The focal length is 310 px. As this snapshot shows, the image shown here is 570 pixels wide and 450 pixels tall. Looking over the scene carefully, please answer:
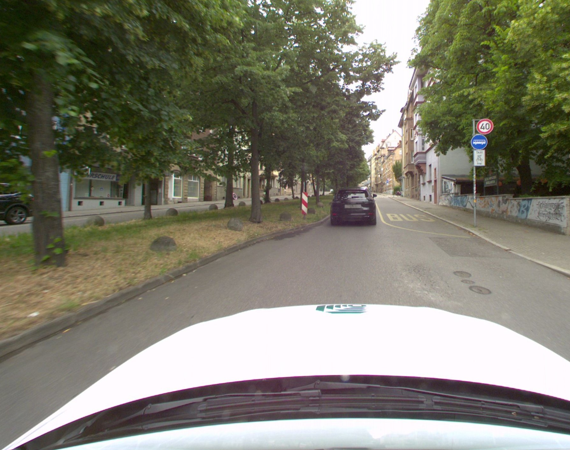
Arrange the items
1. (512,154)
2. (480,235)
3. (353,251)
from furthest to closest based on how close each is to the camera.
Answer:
(512,154) > (480,235) > (353,251)

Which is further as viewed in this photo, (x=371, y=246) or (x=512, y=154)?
(x=512, y=154)

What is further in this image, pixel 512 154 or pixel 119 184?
pixel 512 154

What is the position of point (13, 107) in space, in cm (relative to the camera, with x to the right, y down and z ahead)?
(-394, -176, 515)

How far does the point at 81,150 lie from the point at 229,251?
3.61 meters

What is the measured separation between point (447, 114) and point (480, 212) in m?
5.97

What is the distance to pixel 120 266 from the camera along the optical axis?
584 cm

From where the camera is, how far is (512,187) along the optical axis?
20511 millimetres

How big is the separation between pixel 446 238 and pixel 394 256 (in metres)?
3.36

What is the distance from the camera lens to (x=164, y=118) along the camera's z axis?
6589 mm

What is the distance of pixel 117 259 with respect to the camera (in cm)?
621

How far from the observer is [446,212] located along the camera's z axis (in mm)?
17549

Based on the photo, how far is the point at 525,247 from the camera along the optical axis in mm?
7327

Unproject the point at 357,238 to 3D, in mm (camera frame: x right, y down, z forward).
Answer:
(2274, 421, 9342)

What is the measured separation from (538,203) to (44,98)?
13.5 meters

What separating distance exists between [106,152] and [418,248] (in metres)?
7.21

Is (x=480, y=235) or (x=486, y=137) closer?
(x=480, y=235)

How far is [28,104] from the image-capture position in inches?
200

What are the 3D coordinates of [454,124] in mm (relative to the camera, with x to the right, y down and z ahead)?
(8255, -4764, 13383)

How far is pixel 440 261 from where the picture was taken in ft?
20.4

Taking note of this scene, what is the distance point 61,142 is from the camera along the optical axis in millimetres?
5329

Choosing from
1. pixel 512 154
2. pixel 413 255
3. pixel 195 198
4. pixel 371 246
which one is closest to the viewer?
pixel 413 255

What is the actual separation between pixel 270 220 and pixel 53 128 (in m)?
8.36
